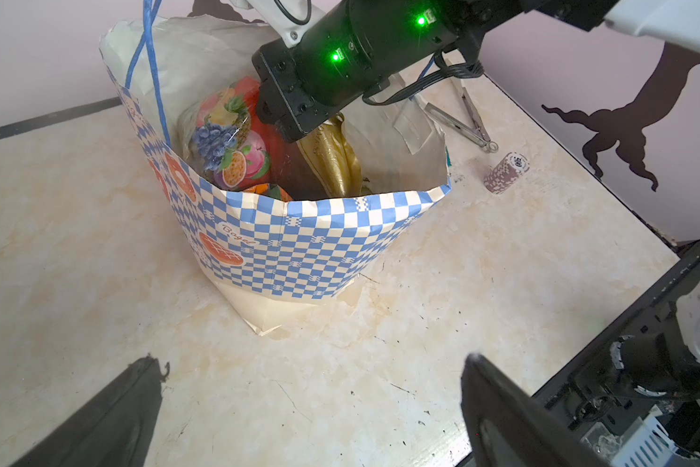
Along the approach direction, how far is the blue-and-white checked paper bag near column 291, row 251 past the fingertips? No need to be exact. Tell me briefly.
Roughly 150 millimeters ahead of the tips.
Would lining up on the blue-and-white checked paper bag mean heading right?
No
